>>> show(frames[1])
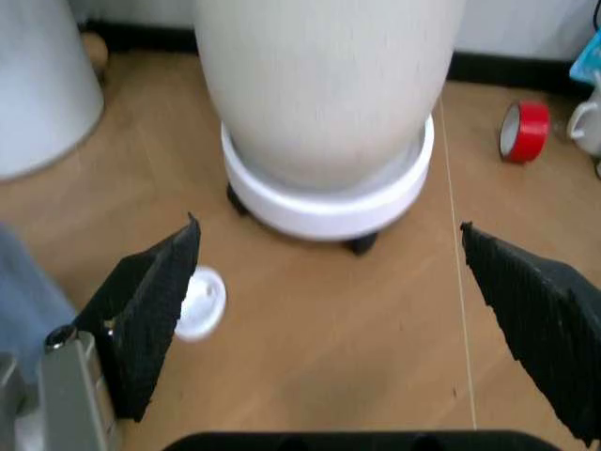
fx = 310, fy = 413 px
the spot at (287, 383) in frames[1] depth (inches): 17
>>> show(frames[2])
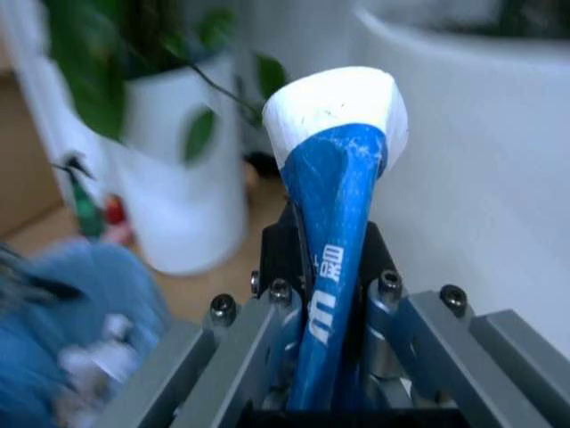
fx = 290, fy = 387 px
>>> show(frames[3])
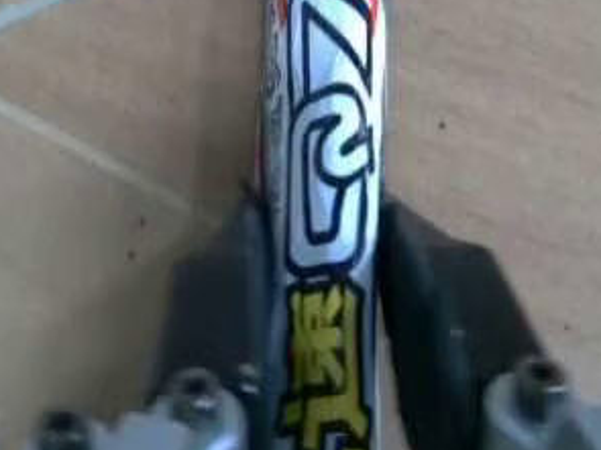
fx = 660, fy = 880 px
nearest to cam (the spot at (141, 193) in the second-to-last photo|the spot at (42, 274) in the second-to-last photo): spot at (42, 274) in the second-to-last photo
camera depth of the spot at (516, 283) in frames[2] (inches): 9
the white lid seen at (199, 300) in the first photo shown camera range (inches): 20
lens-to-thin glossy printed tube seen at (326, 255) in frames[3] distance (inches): 5
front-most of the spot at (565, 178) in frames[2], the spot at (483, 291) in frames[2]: spot at (565, 178) in frames[2]
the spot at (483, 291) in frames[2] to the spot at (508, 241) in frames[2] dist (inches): 2
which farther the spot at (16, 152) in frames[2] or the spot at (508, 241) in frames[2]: spot at (16, 152) in frames[2]
